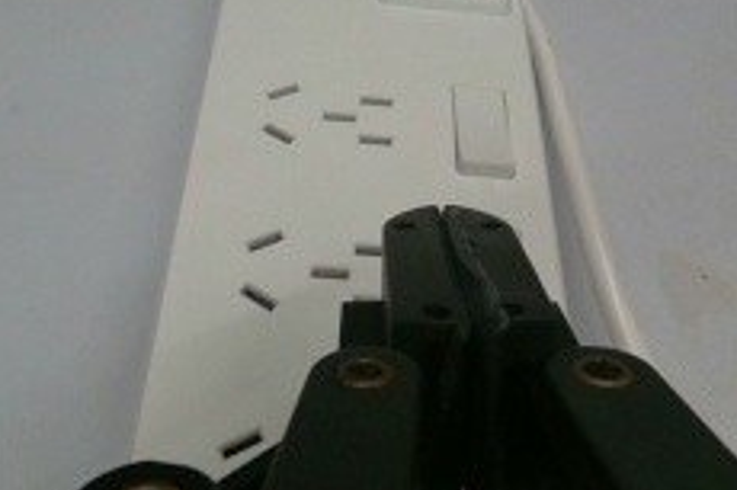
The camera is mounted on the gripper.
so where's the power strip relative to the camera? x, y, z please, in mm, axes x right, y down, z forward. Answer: (-7, -34, 171)
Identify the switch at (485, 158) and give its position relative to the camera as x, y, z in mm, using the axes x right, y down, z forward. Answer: (22, -24, 166)
